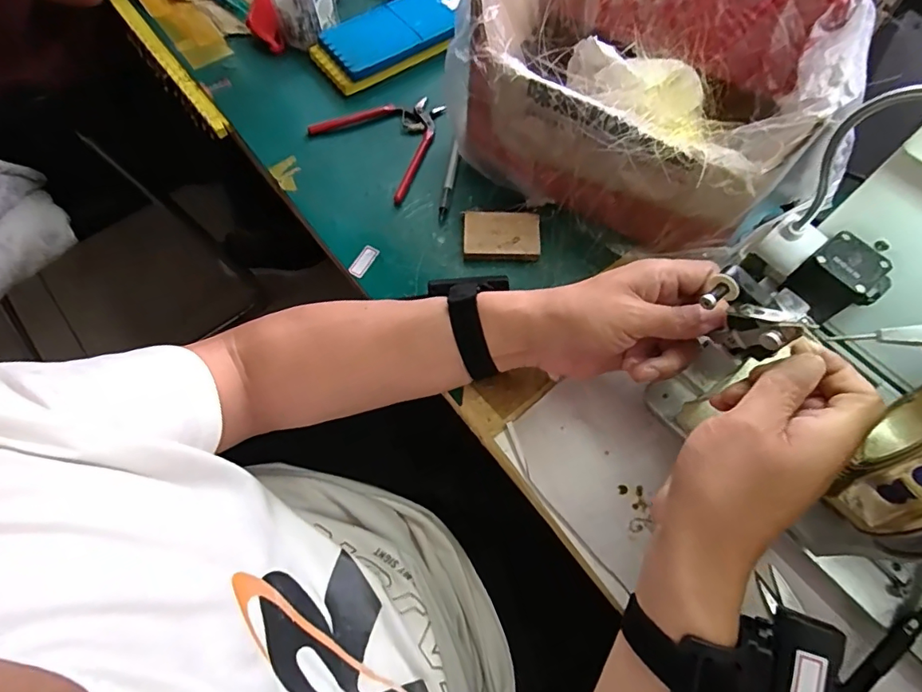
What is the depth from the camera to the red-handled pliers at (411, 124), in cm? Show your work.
Edges: (307, 126), (402, 202)
Actual size across the line of sight ≈ 13.0 cm
Apparent size = √((402 - 307)² + (202 - 126)²) = 122 px
Focal length ≈ 500 px
Distance = focal length × actual size / apparent size = 500 × 13.0 / 122 = 53.3 cm
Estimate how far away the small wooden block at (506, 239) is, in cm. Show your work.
Edges: (462, 235), (540, 236)
Actual size across the line of sight ≈ 7.4 cm
Apparent size = √((540 - 462)² + (236 - 235)²) = 78 px
Distance = focal length × actual size / apparent size = 500 × 7.4 / 78 = 47.4 cm
